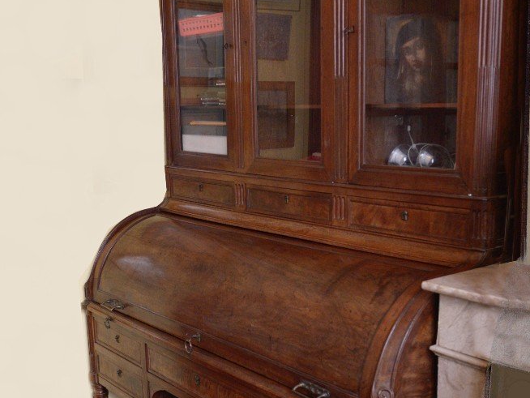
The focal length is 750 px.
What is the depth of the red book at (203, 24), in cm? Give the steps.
Edges: (178, 27), (223, 22)
True size ~ 16.3 cm
Apparent size = sqrt((223 - 178)**2 + (27 - 22)**2) = 45 px
Depth = focal length * true size / apparent size = 750 * 16.3 / 45 = 271.7 cm
